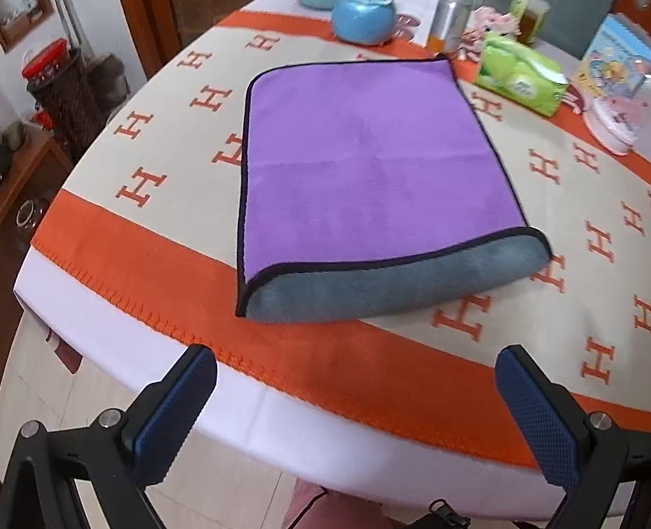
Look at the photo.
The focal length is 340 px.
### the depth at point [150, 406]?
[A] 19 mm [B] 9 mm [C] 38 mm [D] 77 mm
D

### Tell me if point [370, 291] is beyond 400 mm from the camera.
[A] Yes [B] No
B

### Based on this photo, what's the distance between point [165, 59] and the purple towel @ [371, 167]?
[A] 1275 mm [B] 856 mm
A

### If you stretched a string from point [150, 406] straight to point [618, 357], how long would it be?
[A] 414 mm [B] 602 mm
A

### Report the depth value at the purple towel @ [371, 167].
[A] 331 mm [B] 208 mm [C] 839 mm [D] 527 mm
A

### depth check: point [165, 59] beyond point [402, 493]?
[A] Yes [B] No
A

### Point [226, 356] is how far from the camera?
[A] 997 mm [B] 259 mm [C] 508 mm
B

